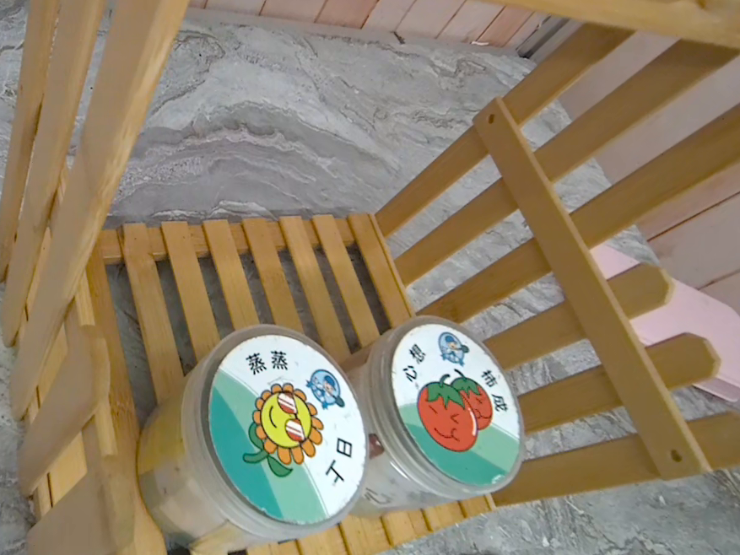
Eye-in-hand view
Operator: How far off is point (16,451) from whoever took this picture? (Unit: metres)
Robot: 0.257 m
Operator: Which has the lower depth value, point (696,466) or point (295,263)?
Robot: point (696,466)
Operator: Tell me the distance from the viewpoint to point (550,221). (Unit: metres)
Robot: 0.360 m
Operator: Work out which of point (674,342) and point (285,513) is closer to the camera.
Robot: point (285,513)
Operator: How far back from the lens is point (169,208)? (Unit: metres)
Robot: 0.376 m
